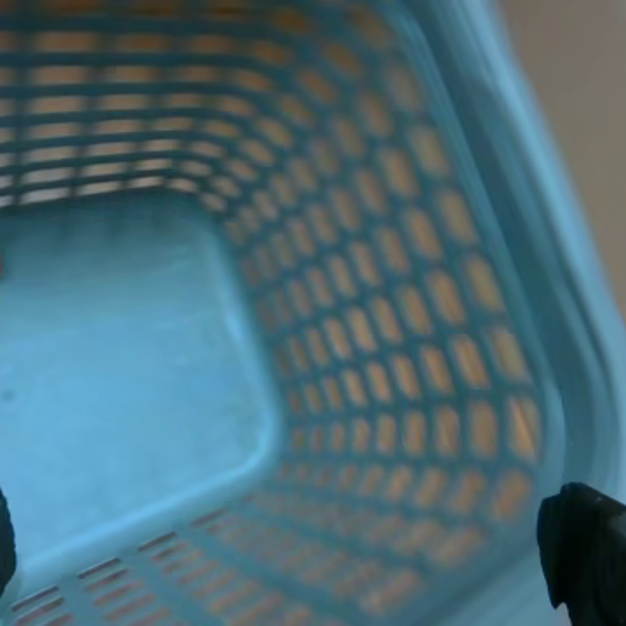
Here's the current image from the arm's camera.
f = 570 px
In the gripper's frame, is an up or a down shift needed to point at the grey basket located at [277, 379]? The gripper should go down.
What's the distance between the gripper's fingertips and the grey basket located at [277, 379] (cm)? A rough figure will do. 33 cm, roughly.
